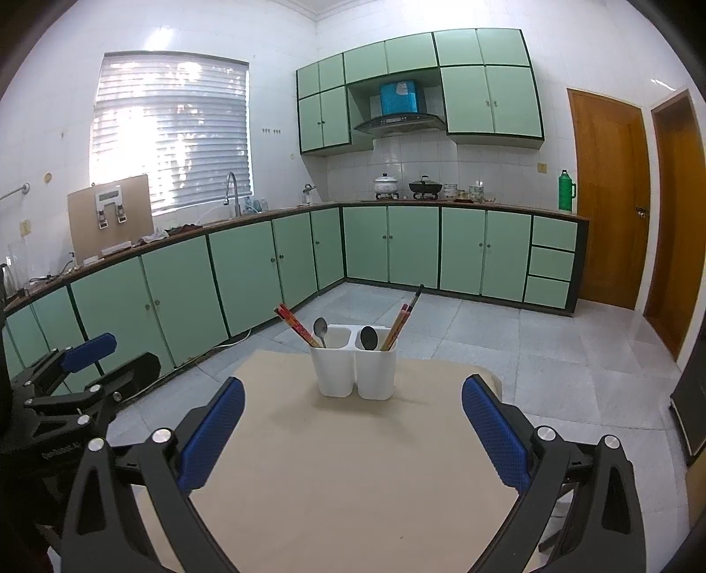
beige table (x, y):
x=349, y=476
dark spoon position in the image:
x=369, y=338
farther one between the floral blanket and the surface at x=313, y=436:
floral blanket not found
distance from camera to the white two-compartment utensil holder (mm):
466
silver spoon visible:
true
